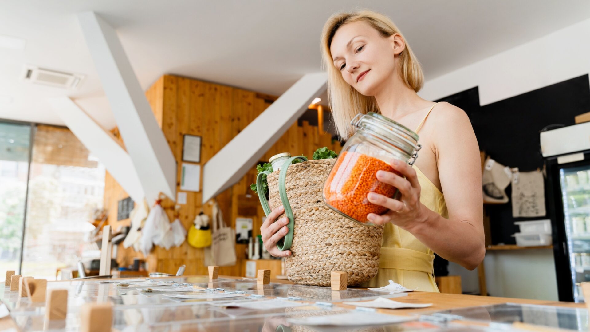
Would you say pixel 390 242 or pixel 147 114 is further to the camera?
pixel 147 114

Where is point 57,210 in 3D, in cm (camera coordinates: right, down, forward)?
(-329, 62, 639)

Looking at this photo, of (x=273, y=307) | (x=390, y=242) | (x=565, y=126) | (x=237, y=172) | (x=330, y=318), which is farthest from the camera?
(x=237, y=172)

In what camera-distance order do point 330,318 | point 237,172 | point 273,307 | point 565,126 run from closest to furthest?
point 330,318 < point 273,307 < point 565,126 < point 237,172

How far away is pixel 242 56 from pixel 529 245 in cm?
305

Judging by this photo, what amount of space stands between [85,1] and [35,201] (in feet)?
12.8

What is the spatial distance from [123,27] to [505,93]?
11.2 ft

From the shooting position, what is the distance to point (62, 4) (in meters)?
3.46

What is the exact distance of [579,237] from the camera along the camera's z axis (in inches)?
129

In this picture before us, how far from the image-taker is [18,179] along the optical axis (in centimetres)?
624

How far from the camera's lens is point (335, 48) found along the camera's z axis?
1161 mm

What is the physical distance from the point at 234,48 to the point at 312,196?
3579 mm

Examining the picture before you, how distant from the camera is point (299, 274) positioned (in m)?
0.94

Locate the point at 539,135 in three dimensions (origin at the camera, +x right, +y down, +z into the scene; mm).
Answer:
(2075, -260, 3908)

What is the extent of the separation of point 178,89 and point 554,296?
160 inches

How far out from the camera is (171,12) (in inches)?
142

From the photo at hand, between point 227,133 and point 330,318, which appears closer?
point 330,318

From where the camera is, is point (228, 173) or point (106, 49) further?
point (228, 173)

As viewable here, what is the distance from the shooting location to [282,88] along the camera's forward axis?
5.34 metres

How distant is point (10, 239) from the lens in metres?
6.09

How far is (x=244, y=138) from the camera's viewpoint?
15.4 feet

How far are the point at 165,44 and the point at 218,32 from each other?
22.0 inches

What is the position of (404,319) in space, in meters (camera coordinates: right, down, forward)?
(0.10, 0.15, 0.44)
